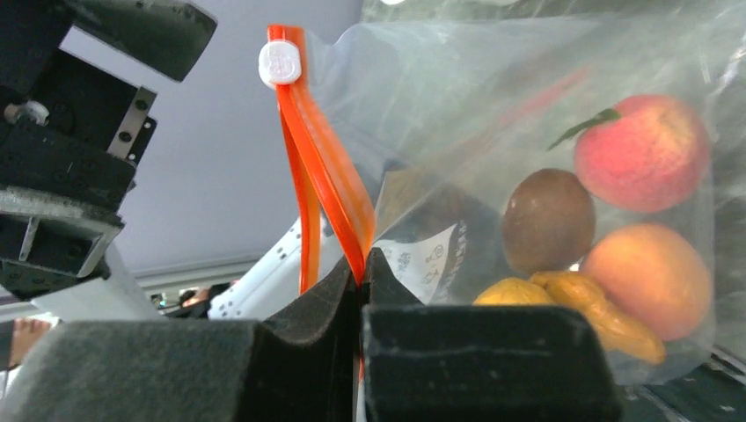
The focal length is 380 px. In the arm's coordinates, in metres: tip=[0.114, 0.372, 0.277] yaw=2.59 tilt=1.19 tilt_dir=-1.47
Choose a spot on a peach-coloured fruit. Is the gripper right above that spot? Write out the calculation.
Peach-coloured fruit: pixel (643, 263)
Spot straight below the gripper: (617, 229)
Offset right in the picture ≈ 0.019 m
Offset up in the picture ≈ -0.019 m
Picture right, in the arm's axes = (cos(yaw), sin(yaw)) = (cos(2.59), sin(2.59)) = (-0.852, 0.524)
Picture up, in the arm's axes = (-sin(yaw), cos(yaw)) = (-0.524, -0.852)
Move = offset right * picture right + offset up * picture up = 0.019 * (-0.852, 0.524) + (-0.019) * (-0.524, -0.852) = (-0.006, 0.026) m
Target = tip + move = (0.114, 0.372) + (-0.006, 0.026) = (0.108, 0.398) m
Length of the move = sqrt((-0.006)^2 + 0.026^2) = 0.027 m
Lined up (within 0.02 m)? 0.027 >= 0.02, so no
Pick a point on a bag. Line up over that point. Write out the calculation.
Bag: pixel (643, 65)
Spot straight below the gripper: (617, 229)
Offset right in the picture ≈ -0.010 m, after correcting for the viewing angle (in raw pixels, the point is right of the landing spot)
Offset up in the picture ≈ 0.124 m
Picture right, in the arm's axes = (cos(yaw), sin(yaw)) = (cos(2.59), sin(2.59)) = (-0.852, 0.524)
Picture up, in the arm's axes = (-sin(yaw), cos(yaw)) = (-0.524, -0.852)
Move = offset right * picture right + offset up * picture up = -0.010 * (-0.852, 0.524) + 0.124 * (-0.524, -0.852) = (-0.056, -0.111) m
Target = tip + move = (0.114, 0.372) + (-0.056, -0.111) = (0.058, 0.261) m
Length of the move = sqrt((-0.056)^2 + (-0.111)^2) = 0.124 m
Lined up to begin with (within 0.02 m)? 0.124 >= 0.02, so no
